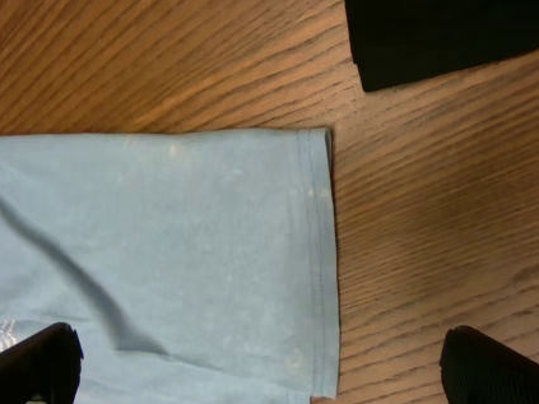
to get to the black garment at [440, 19], which way does the gripper go and how far on each axis
A. 8.5 cm to the left, then 6.6 cm down, then 14.1 cm forward B. 8.5 cm to the right, then 6.6 cm up, then 14.1 cm forward C. 8.5 cm to the right, then 6.6 cm down, then 14.1 cm forward D. 8.5 cm to the left, then 6.6 cm up, then 14.1 cm forward
=> B
